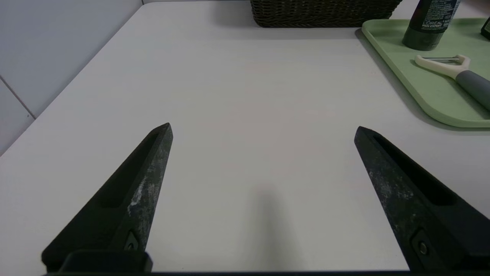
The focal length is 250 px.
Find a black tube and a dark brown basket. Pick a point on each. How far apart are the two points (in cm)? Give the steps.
Black tube: at (434, 12), depth ≈ 32.8 cm
Dark brown basket: at (285, 13), depth ≈ 41.5 cm
Difference in the image plane ≈ 19.2 cm
Depth difference = 41.5 − 32.8 = 8.7 cm
Distance = √(difference in the image plane² + depth difference²) = √(19.2² + 8.7²) = 21.1 cm
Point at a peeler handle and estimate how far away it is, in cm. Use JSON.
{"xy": [472, 81], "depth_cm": 27.7}
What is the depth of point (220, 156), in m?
0.228
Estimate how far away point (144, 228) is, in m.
0.086
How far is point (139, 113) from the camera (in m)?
0.276
